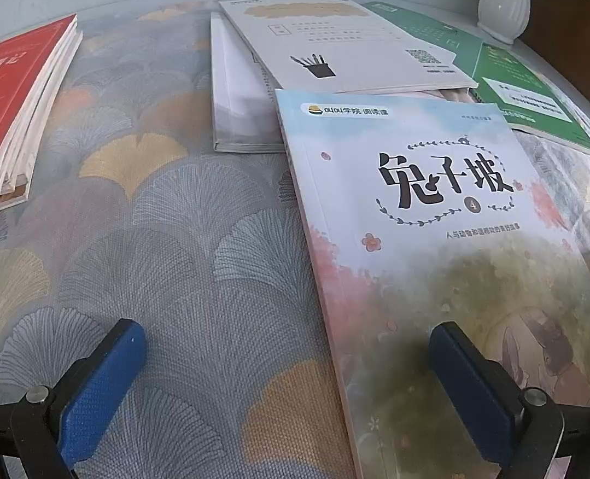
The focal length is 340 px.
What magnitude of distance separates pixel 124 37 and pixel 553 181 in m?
0.385

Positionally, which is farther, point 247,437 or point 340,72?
point 340,72

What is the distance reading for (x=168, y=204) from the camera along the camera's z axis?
0.457 ft

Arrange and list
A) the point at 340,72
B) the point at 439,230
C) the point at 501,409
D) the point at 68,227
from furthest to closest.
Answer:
the point at 340,72 → the point at 439,230 → the point at 68,227 → the point at 501,409

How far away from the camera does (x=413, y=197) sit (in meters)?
0.158

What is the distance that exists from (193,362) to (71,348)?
0.047 metres

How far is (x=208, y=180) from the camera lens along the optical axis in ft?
0.490

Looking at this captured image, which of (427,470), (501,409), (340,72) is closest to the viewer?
(501,409)

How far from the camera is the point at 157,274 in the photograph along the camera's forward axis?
0.120 meters

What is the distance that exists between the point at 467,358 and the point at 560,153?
24.7 cm

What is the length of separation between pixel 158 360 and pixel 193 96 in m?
0.155

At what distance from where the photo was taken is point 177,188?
0.145 m

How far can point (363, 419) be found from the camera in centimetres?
9.7

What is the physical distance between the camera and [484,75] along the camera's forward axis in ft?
0.870

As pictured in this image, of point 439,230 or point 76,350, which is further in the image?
point 439,230

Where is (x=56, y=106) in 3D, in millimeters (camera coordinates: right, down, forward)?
(-163, -90, 174)

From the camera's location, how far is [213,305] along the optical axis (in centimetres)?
11.7

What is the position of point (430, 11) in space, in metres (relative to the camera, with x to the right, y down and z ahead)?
(0.227, -0.370, 0.424)

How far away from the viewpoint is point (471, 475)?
88 millimetres

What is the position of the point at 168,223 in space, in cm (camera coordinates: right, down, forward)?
(-5.3, -0.6, 13.4)

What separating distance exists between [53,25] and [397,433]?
0.368 metres

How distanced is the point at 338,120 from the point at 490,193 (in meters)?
0.099

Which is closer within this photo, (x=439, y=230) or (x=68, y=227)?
(x=68, y=227)
